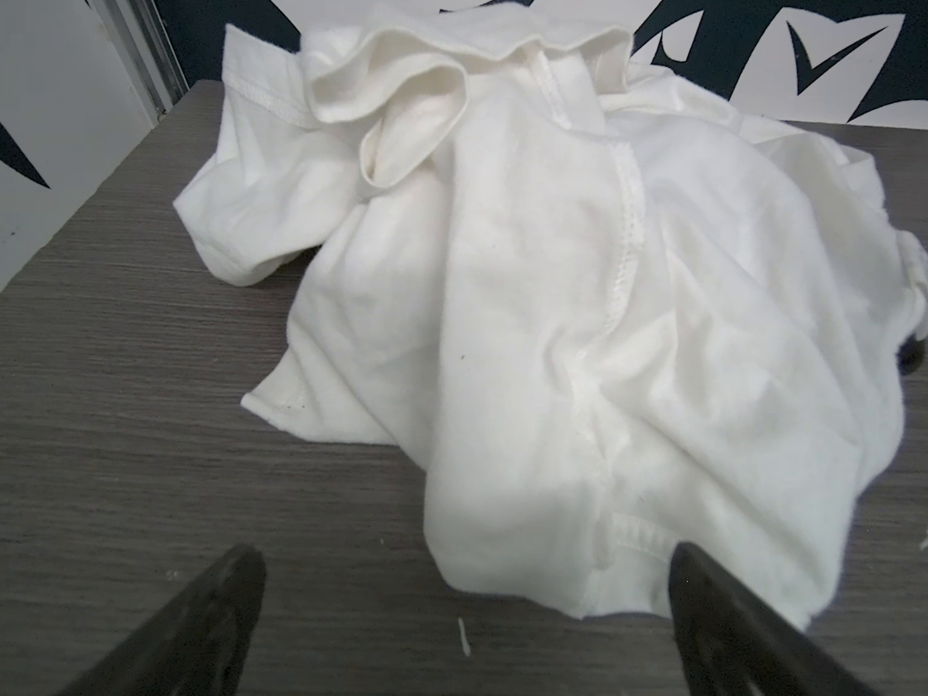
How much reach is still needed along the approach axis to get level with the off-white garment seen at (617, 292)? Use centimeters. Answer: 5.0 centimeters
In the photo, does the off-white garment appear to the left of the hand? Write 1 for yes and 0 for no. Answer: 0
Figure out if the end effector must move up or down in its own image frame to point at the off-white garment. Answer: up
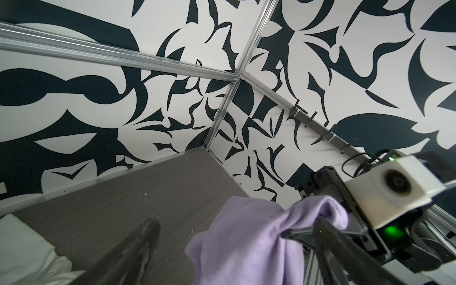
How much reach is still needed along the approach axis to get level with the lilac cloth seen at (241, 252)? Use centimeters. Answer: 2.9 centimeters
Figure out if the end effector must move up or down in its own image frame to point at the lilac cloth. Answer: down
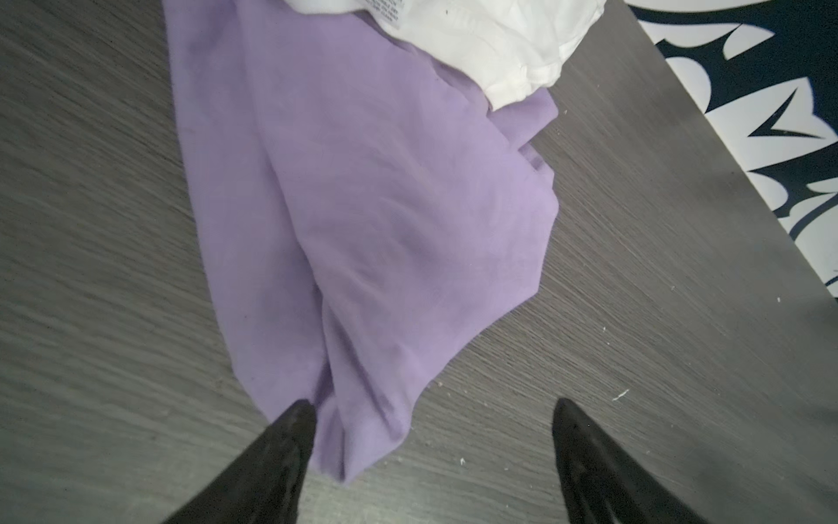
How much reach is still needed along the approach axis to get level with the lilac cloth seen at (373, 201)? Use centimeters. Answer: 7.4 centimeters
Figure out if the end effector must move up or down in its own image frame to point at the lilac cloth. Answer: up
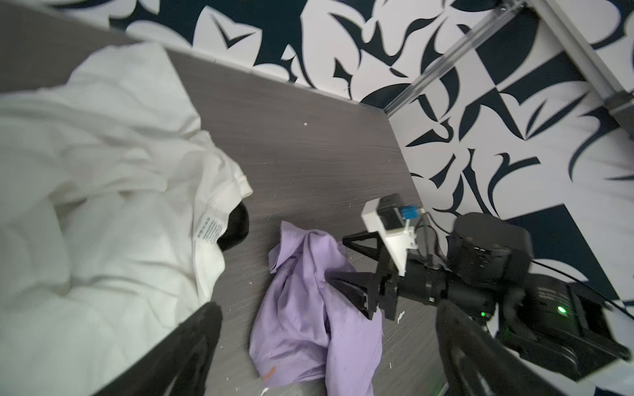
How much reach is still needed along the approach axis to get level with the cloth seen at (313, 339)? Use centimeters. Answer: 11.3 centimeters
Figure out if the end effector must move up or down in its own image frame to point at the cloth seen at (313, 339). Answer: down
